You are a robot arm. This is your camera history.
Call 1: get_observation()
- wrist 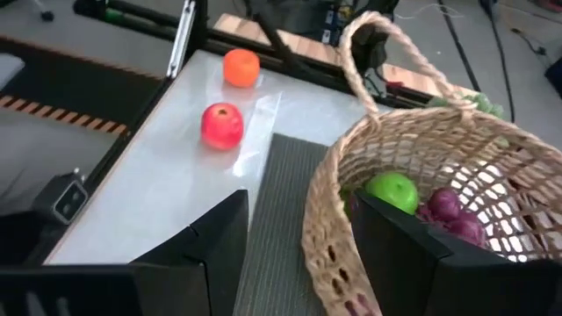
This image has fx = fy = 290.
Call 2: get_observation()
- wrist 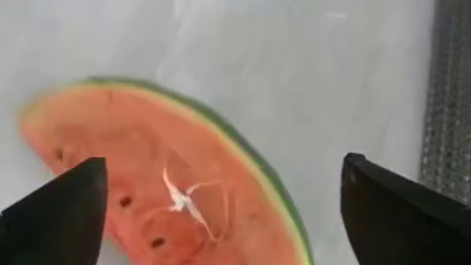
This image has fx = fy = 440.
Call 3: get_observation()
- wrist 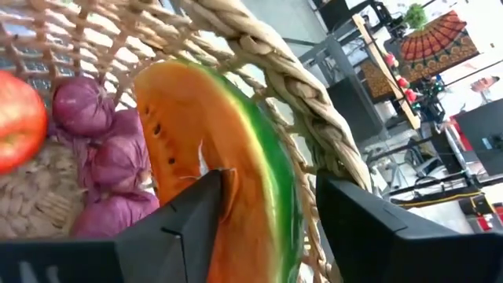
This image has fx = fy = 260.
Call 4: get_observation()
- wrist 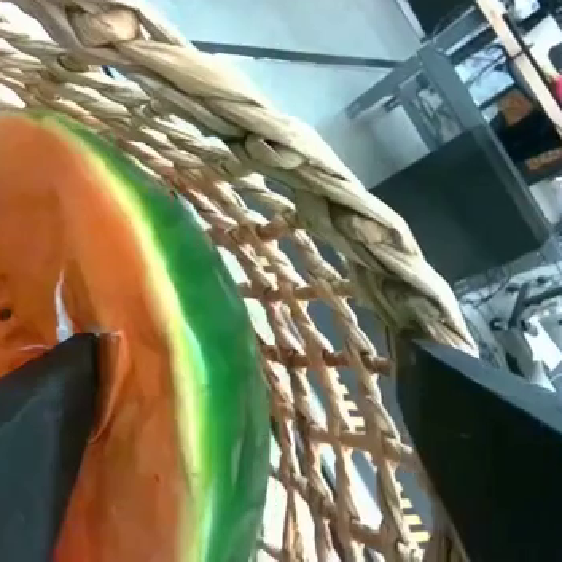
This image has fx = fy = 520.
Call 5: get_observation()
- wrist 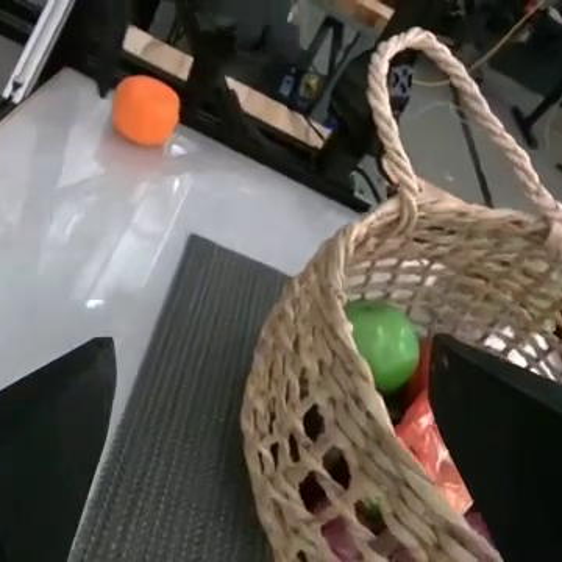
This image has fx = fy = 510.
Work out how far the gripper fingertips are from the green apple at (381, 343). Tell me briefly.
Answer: Estimated at 30.7 cm.
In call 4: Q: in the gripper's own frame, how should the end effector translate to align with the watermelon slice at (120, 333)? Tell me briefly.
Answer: 2.7 cm left and 1.0 cm up.
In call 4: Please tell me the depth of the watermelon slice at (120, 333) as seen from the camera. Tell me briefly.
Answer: Maybe 9.9 cm.
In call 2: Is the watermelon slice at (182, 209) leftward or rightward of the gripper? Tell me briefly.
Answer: That's left.
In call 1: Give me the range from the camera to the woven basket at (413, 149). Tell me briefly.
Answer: 44.3 cm, roughly.
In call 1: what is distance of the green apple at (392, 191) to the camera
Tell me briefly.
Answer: Maybe 40.7 cm.
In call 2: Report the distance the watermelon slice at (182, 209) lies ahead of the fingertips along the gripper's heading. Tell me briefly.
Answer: Roughly 4.6 cm.
